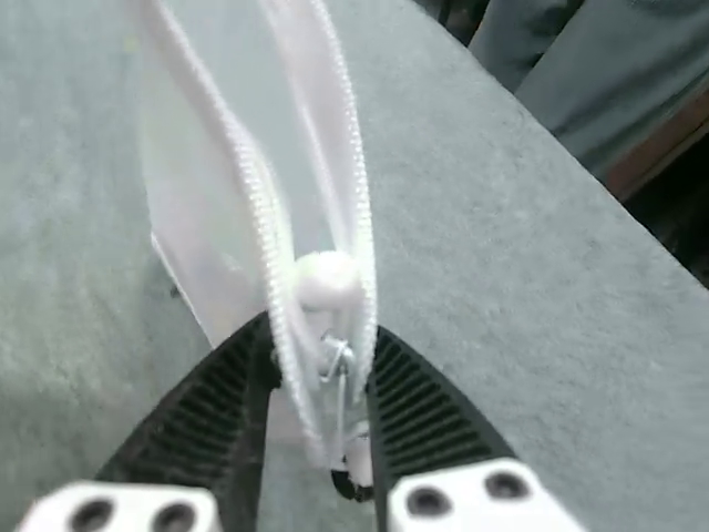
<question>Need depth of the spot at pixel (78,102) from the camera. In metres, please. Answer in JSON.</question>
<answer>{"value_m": 0.341}</answer>
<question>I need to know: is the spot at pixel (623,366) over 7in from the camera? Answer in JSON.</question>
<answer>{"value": true}</answer>
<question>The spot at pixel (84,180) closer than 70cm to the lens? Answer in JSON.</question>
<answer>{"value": true}</answer>
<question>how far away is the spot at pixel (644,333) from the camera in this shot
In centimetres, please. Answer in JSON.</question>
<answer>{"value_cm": 39.6}</answer>
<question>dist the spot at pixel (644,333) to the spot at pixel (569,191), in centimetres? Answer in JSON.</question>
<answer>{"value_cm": 13.9}</answer>
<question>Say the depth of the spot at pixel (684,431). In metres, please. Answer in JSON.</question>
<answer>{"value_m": 0.358}</answer>
